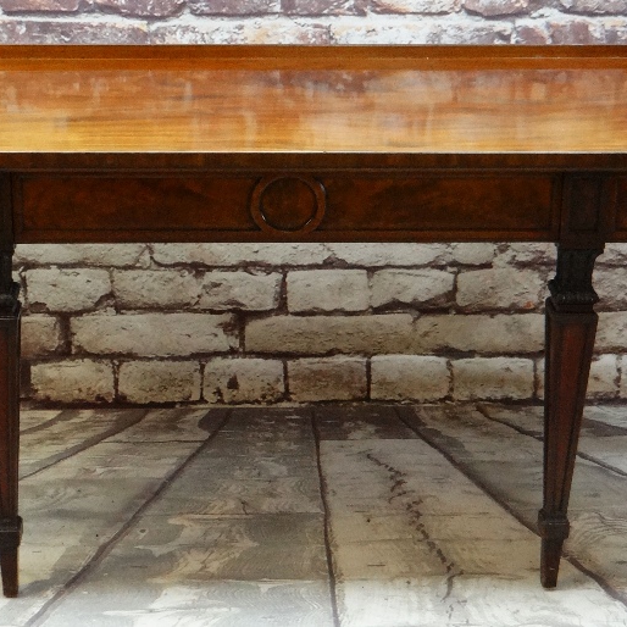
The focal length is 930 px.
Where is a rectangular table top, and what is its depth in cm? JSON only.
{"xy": [279, 112], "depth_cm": 175.2}
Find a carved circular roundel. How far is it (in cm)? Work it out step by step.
Position in the image: (288, 204)
Edge pixels: (251, 205), (326, 203)
Size in the image = √((326 - 251)² + (205 - 203)²) = 75 px
Real size ≈ 13.4 cm
Depth = focal length · real size / size in the image = 930 · 13.4 / 75 = 166.2 cm
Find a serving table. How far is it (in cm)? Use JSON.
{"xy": [278, 182], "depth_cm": 166.6}
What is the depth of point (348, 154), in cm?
161.0
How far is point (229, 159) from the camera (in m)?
1.61
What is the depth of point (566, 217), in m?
1.68
